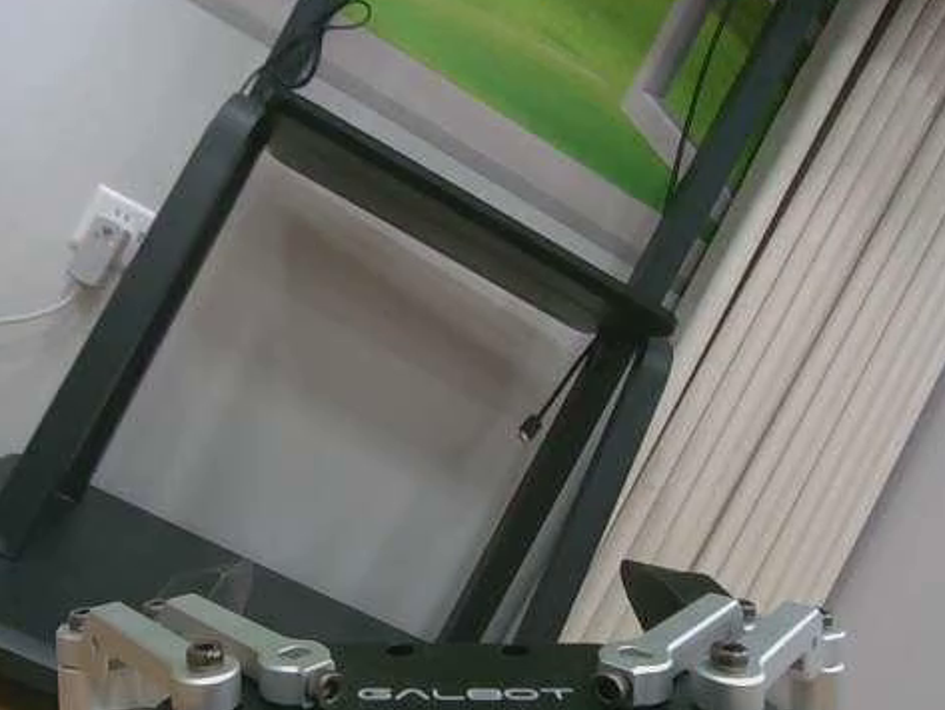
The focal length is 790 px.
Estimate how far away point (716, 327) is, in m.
1.007
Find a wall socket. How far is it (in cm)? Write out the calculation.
Location: (114, 225)
Edge pixels: (84, 284), (126, 198)
Size in pixels = sqrt((126 - 84)**2 + (284 - 198)**2) = 96 px
Real size ~ 12.2 cm
Depth = focal length * real size / size in pixels = 790 * 12.2 / 96 = 100.4 cm
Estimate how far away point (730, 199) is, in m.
1.091
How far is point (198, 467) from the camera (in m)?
1.042
